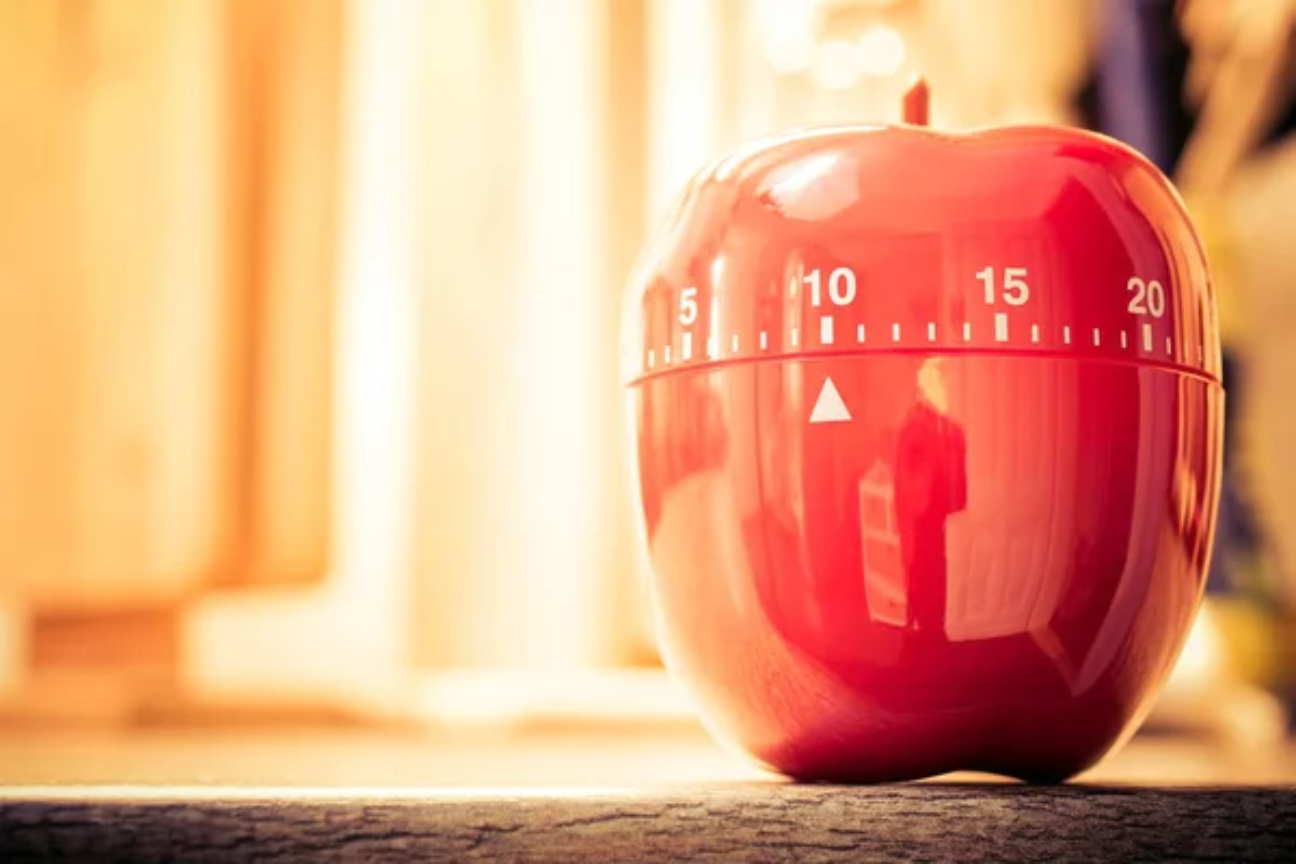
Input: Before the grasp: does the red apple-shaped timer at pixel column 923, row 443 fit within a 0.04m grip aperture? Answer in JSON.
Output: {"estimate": false}
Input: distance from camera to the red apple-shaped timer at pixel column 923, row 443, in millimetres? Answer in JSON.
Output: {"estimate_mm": 216}
